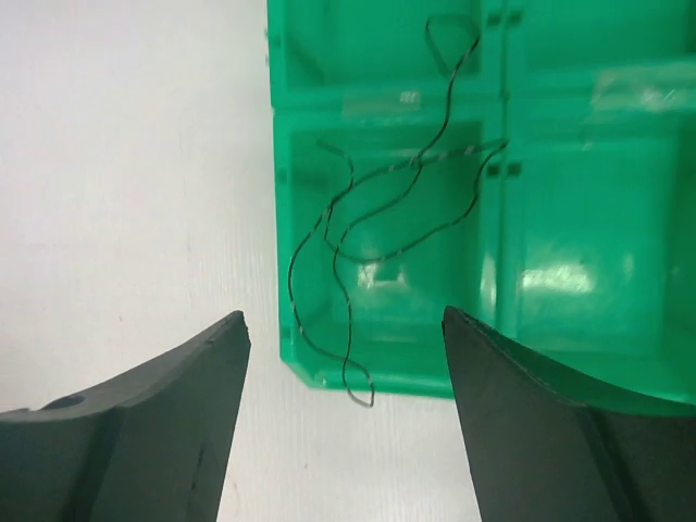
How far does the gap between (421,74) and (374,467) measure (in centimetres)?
29.1

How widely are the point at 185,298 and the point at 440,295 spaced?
205 millimetres

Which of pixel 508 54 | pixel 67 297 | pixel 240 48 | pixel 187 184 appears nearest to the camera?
pixel 508 54

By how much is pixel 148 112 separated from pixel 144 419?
0.32 m

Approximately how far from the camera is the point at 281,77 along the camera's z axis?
0.23 metres

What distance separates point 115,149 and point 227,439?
1.004ft

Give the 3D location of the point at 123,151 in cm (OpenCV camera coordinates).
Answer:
(-18.3, -9.3, 34.1)

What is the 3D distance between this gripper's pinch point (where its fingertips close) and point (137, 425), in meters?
0.09

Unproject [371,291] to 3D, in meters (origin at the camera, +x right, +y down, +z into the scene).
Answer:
(0.016, 0.018, 0.310)

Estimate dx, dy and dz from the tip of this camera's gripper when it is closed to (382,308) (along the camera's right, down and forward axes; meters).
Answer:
(0.025, 0.013, 0.161)

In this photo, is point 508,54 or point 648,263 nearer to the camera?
point 508,54

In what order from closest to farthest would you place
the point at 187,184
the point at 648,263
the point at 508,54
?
1. the point at 508,54
2. the point at 648,263
3. the point at 187,184

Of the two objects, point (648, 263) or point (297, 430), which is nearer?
point (648, 263)

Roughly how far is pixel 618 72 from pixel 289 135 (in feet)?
0.53

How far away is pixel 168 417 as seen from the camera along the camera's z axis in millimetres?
83

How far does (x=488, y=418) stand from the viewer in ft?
0.34

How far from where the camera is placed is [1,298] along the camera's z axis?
0.39 meters

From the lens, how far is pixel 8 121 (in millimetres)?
362

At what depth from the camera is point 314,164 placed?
266 millimetres

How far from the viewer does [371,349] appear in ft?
0.99

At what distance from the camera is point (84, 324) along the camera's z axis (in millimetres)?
374

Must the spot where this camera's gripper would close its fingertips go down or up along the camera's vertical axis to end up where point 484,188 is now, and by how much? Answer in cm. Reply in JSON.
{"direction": "up", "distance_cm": 5.7}

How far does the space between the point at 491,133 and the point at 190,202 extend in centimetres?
23.2

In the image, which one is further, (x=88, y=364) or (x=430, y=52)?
(x=88, y=364)

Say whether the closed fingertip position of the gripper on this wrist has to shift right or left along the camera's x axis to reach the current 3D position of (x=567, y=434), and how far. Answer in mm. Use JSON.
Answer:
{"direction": "right", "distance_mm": 36}

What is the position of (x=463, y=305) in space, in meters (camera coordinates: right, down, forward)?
(0.080, 0.027, 0.296)

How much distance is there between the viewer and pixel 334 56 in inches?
11.43
